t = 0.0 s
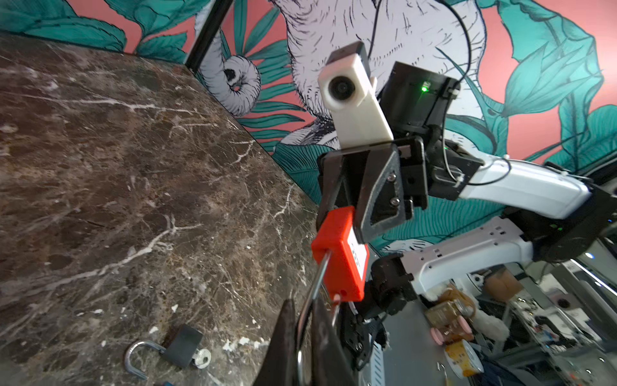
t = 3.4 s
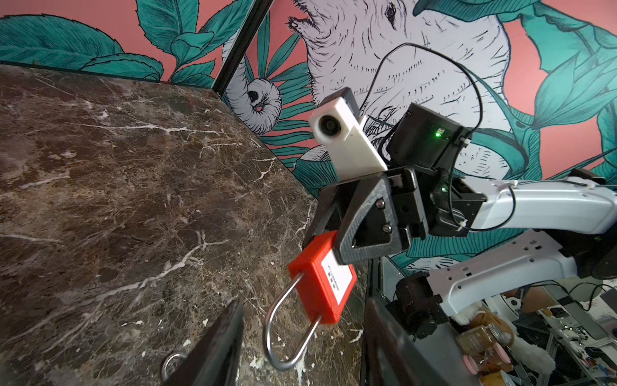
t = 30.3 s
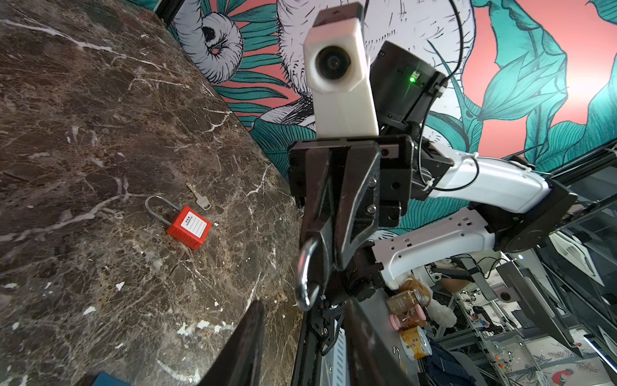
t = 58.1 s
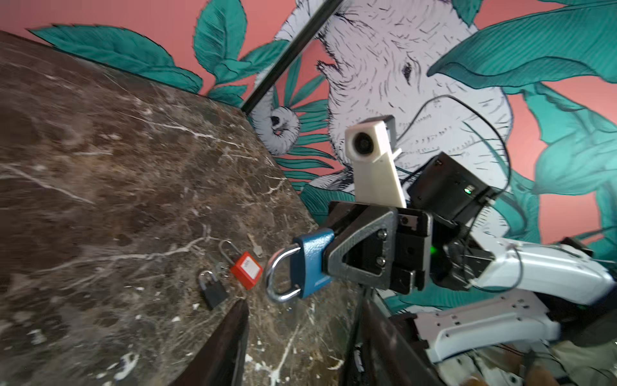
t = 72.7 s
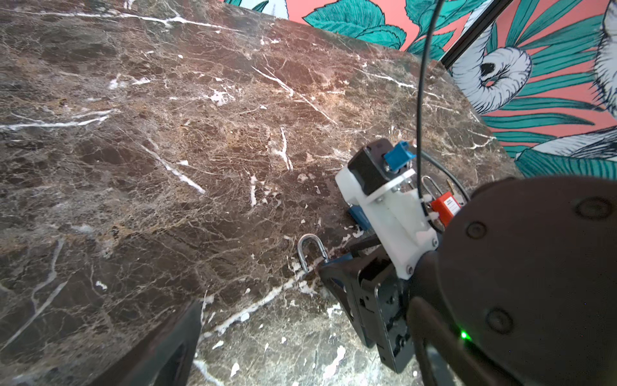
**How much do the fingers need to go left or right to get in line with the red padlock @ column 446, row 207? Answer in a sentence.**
To be in line with the red padlock @ column 446, row 207, the fingertips should slide 9.2 inches right.

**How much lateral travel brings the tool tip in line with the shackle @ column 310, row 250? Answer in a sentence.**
For the fingers to line up with the shackle @ column 310, row 250, the hand should shift 0.5 inches right.

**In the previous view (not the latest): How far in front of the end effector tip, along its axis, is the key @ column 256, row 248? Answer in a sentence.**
Ignoring sideways offset, the key @ column 256, row 248 is ahead of the fingertips along the approach axis by 10.9 inches.

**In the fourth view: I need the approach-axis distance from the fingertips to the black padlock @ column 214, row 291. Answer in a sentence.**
The approach depth from the fingertips to the black padlock @ column 214, row 291 is about 6.0 inches.

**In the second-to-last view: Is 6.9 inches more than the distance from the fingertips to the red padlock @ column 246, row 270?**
nope

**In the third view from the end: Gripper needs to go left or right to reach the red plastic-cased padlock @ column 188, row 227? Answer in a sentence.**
The red plastic-cased padlock @ column 188, row 227 lies to the gripper's left.

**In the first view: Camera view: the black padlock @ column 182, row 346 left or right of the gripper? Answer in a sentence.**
With respect to the fingers, the black padlock @ column 182, row 346 is located on the left.

